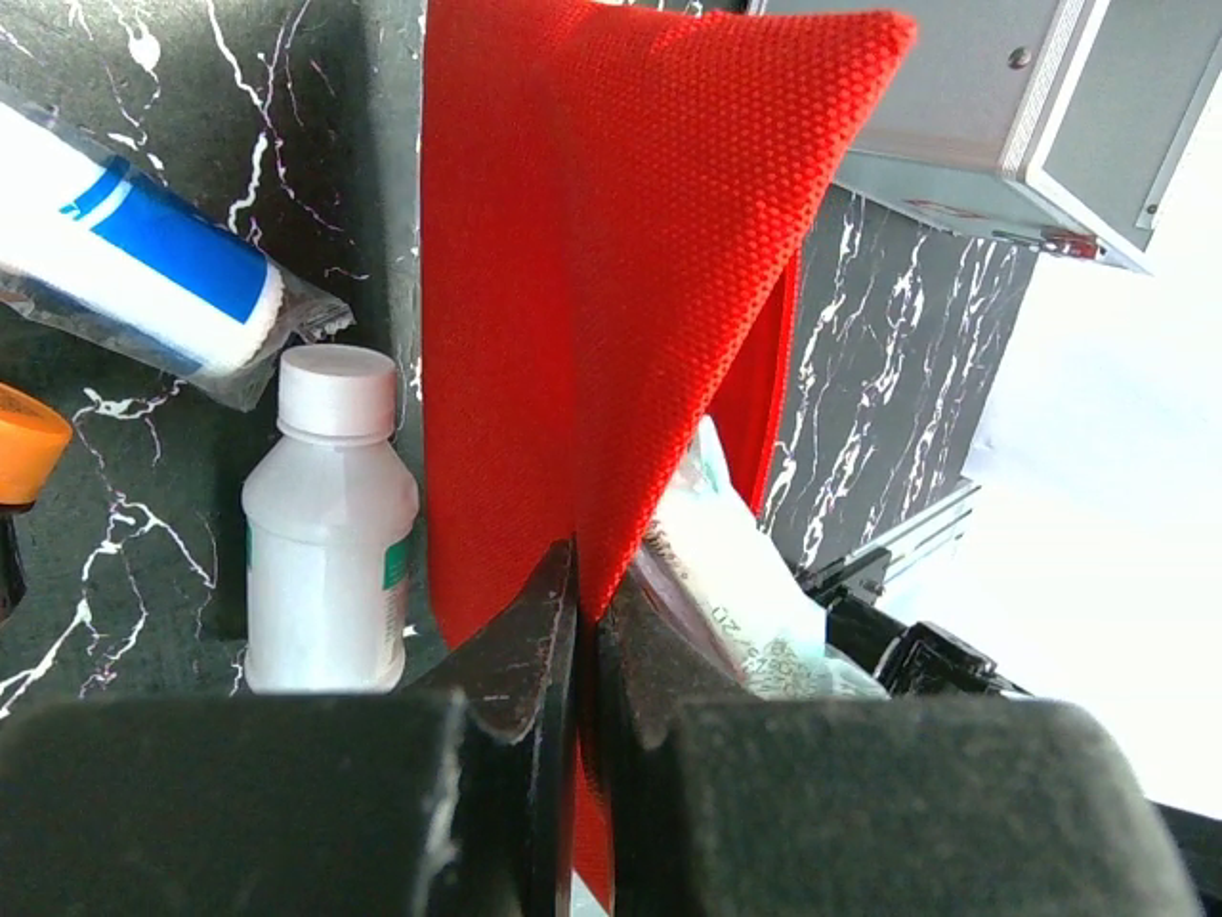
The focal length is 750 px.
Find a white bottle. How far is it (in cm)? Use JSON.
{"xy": [329, 535], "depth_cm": 19.7}
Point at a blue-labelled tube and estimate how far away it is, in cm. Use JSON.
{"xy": [153, 258], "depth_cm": 14.6}
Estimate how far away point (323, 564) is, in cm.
19.9
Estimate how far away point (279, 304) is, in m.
0.169
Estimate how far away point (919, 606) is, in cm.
79.7
